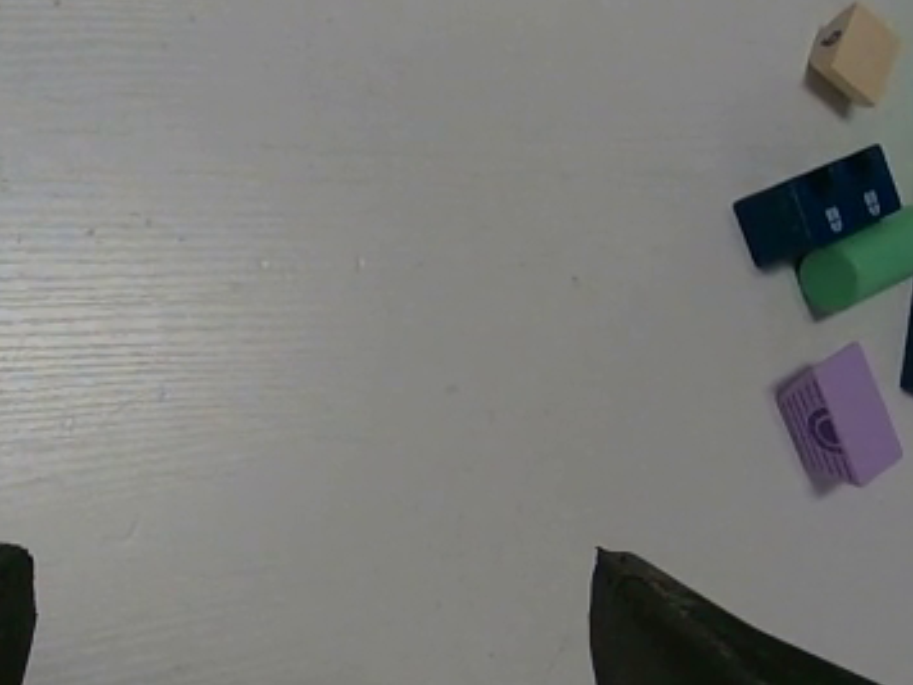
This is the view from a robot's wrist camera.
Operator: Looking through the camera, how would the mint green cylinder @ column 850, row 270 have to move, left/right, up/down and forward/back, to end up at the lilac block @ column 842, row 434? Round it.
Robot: Left: 0 inches, down: 3 inches, back: 0 inches.
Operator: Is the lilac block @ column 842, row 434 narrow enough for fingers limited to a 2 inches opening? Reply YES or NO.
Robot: YES.
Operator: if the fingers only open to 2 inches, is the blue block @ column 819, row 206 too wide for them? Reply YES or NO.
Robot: NO.
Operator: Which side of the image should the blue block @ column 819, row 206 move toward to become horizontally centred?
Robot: Left.
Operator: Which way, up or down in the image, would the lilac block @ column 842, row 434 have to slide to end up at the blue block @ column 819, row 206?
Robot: Up.
